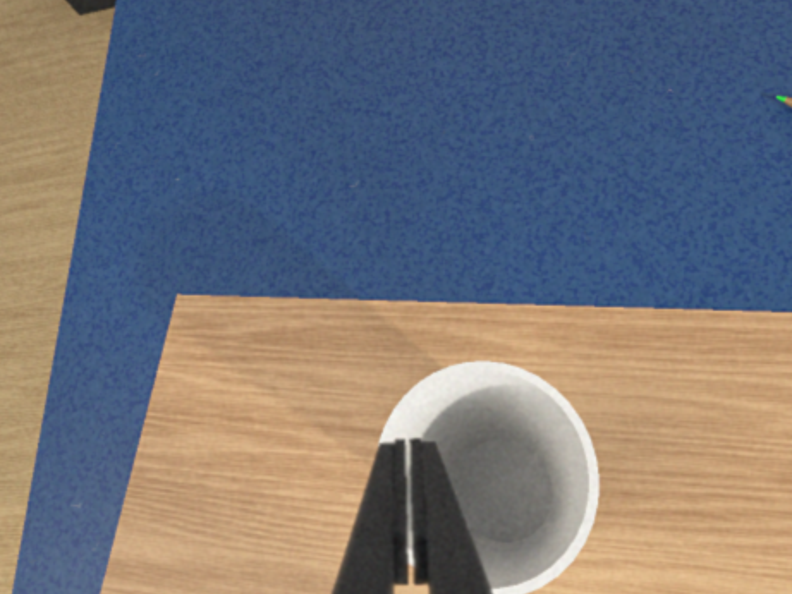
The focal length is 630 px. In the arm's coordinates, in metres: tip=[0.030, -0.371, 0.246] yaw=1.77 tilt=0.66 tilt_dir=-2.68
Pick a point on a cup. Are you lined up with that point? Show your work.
Cup: at (507, 467)
Where the gripper would land, going straight down: (498, 503)
Error right in the picture ≈ 0.005 m
Error up in the picture ≈ 0.016 m
Picture right, in the arm's axes = (cos(yaw), sin(yaw)) = (cos(1.77), sin(1.77)) = (-0.198, 0.980)
Picture up, in the arm's axes = (-sin(yaw), cos(yaw)) = (-0.980, -0.198)
Move = error right × picture right + error up × picture up = 0.005 × (-0.198, 0.980) + 0.016 × (-0.980, -0.198) = (-0.017, 0.002) m
New position = tip + move = (0.030, -0.371) + (-0.017, 0.002) = (0.013, -0.369) m
Distance to move = √((-0.017)² + 0.002²) = 0.017 m
Lined up (within 0.02 m)? 0.017 < 0.02, so yes
